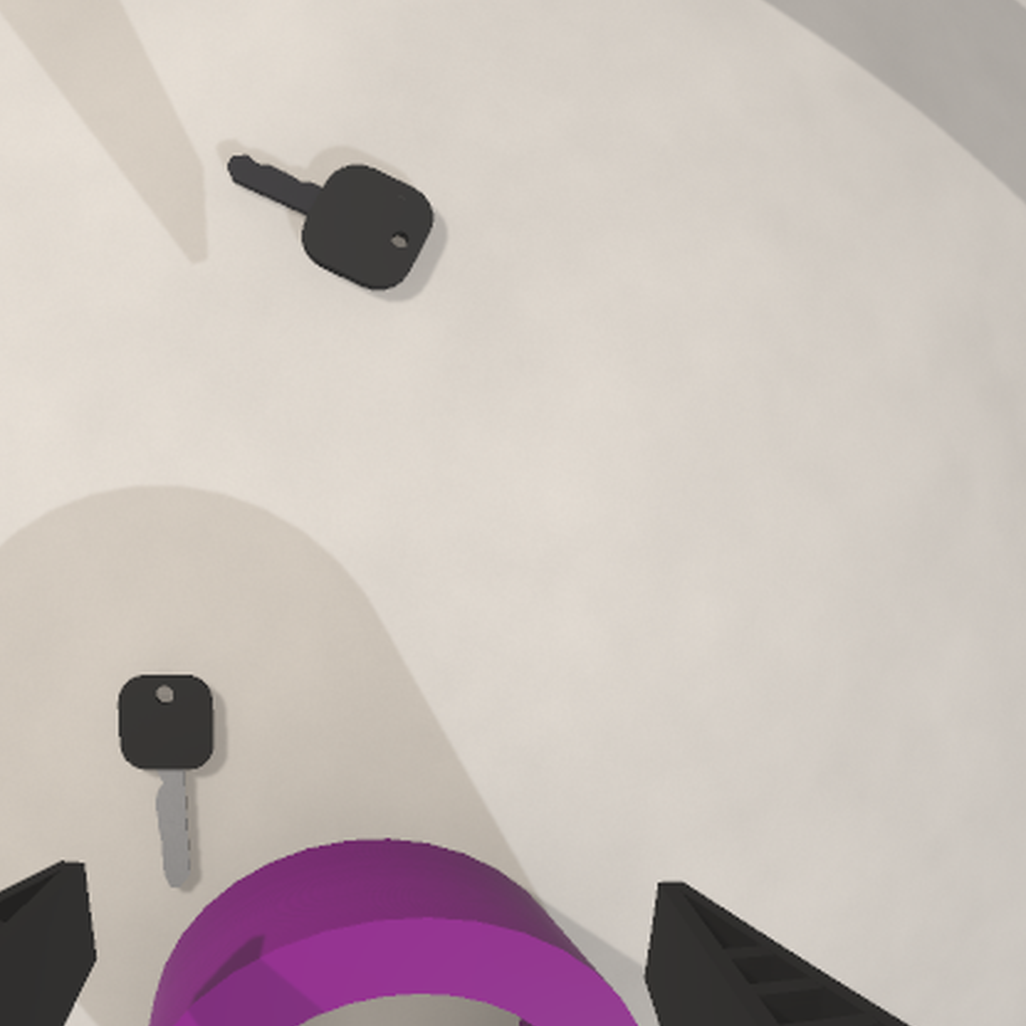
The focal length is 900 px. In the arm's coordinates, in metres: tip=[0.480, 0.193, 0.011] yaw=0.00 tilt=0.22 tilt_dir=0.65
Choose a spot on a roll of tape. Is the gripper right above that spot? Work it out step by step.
Roll of tape: at (364, 948)
Going straight down, the gripper lands at: (328, 808)
Offset right in the picture ≈ 0.002 m
Offset up in the picture ≈ -0.013 m
Picture right, in the arm's axes = (cos(yaw), sin(yaw)) = (cos(0.00), sin(0.00)) = (1.000, 0.000)
Picture up, in the arm's axes = (-sin(yaw), cos(yaw)) = (0.000, 1.000)
Move = offset right * picture right + offset up * picture up = 0.002 * (1.000, 0.000) + (-0.013) * (0.000, 1.000) = (0.002, -0.013) m
Target = tip + move = (0.480, 0.193) + (0.002, -0.013) = (0.482, 0.180) m
Length of the move = sqrt(0.002^2 + (-0.013)^2) = 0.013 m
Lined up (within 0.02 m)? 0.013 < 0.02, so yes
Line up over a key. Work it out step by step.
Key: at (169, 752)
Going straight down, the gripper lands at: (328, 808)
Offset right in the picture ≈ -0.036 m
Offset up in the picture ≈ 0.014 m
Picture right, in the arm's axes = (cos(yaw), sin(yaw)) = (cos(0.00), sin(0.00)) = (1.000, 0.000)
Picture up, in the arm's axes = (-sin(yaw), cos(yaw)) = (0.000, 1.000)
Move = offset right * picture right + offset up * picture up = -0.036 * (1.000, 0.000) + 0.014 * (0.000, 1.000) = (-0.036, 0.014) m
Target = tip + move = (0.480, 0.193) + (-0.036, 0.014) = (0.444, 0.207) m
Length of the move = sqrt((-0.036)^2 + 0.014^2) = 0.039 m
Lined up before the move (within 0.02 m)? 0.039 >= 0.02, so no
